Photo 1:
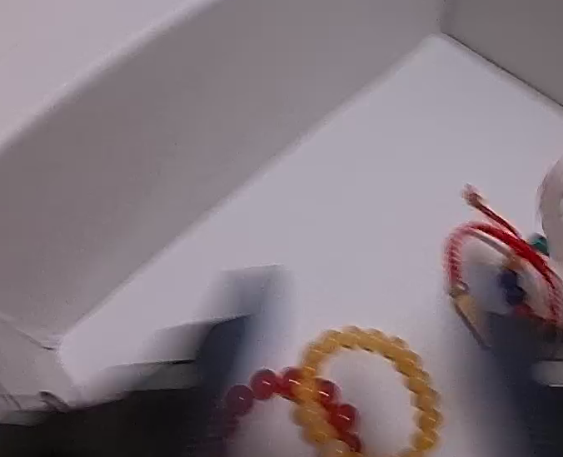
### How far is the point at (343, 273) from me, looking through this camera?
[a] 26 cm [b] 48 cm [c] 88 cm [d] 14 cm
[a]

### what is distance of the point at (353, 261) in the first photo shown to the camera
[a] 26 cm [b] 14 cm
[a]

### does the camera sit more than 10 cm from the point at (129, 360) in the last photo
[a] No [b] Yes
[b]

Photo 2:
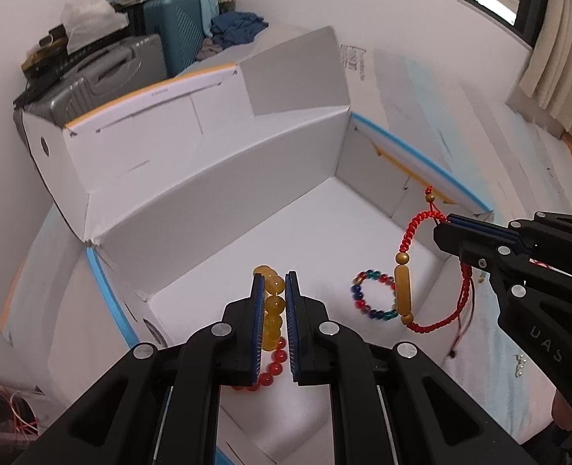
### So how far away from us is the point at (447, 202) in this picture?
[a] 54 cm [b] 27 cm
[b]

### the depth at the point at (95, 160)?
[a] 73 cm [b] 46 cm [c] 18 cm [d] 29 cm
[d]

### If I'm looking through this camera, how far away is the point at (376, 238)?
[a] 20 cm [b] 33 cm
[b]

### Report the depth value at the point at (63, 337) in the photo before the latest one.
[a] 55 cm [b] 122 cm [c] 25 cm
[c]

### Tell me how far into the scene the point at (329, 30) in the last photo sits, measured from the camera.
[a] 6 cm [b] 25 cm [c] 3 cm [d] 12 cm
[b]

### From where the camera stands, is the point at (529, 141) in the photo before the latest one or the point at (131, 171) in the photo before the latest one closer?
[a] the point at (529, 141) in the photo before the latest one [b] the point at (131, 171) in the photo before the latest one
[b]

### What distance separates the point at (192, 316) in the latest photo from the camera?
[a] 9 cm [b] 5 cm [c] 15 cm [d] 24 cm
[d]

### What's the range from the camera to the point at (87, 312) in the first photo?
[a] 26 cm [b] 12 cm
[a]

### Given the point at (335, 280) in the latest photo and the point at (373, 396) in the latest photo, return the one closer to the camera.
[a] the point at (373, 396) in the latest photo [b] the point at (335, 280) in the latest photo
[a]

